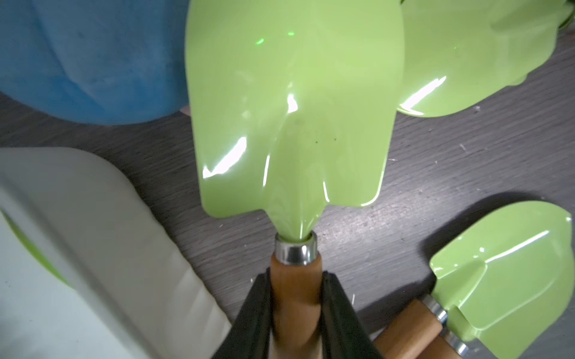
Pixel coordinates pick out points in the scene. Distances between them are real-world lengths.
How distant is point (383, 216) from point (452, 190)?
4.9 centimetres

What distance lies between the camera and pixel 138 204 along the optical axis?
128mm

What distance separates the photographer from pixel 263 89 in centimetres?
6.0

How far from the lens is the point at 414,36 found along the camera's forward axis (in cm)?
10.6

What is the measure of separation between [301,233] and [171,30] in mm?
82

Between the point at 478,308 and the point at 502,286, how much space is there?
0.071ft

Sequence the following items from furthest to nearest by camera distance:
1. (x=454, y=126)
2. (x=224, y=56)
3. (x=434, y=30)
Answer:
(x=454, y=126) → (x=434, y=30) → (x=224, y=56)

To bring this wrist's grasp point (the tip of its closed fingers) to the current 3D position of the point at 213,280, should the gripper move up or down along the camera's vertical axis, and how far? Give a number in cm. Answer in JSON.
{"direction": "down", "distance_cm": 2.4}

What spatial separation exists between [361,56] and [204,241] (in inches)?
5.51

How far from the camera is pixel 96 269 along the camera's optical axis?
8.9cm

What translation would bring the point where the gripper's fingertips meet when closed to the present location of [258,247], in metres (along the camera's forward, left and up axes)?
(0.048, 0.024, 0.000)

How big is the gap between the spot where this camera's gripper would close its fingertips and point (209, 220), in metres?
0.074

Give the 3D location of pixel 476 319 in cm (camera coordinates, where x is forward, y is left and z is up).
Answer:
(14.2, -13.1, -9.8)

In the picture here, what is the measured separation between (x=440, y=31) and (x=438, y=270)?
0.140 metres

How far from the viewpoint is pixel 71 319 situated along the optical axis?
0.150m

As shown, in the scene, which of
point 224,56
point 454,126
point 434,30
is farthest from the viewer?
point 454,126

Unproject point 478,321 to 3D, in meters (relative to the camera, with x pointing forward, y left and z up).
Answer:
(0.142, -0.131, -0.099)

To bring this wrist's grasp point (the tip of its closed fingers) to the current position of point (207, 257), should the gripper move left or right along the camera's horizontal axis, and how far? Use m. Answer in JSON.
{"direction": "left", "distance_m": 0.062}

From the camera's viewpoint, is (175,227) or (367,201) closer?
(367,201)

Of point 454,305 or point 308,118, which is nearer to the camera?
point 308,118

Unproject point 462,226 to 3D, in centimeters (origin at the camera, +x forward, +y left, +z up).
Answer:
(14.2, -12.0, -3.6)

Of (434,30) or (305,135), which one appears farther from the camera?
(434,30)

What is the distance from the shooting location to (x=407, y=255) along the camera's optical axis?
0.146 m

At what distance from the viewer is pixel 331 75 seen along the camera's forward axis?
61 millimetres

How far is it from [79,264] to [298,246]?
0.093 m

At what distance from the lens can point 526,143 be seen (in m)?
0.131

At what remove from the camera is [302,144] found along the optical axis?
0.216 ft
